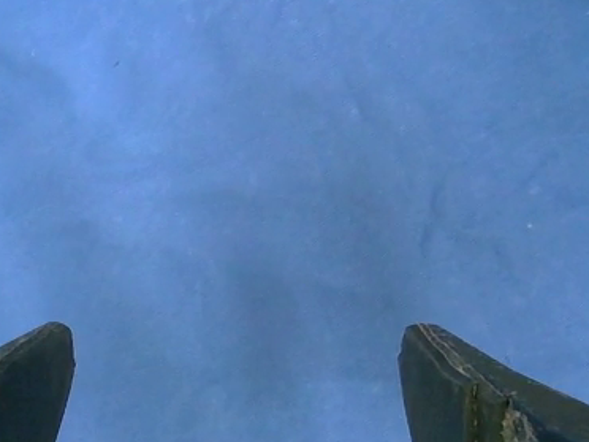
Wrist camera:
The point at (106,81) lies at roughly 9.5 inches from the camera.
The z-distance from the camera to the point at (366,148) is 9.1 inches.
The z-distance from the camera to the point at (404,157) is 9.1 inches.
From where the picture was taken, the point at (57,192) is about 9.7 inches away.
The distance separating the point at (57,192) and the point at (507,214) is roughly 6.8 inches.
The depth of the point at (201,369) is 9.5 inches.
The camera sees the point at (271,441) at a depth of 9.3 inches.
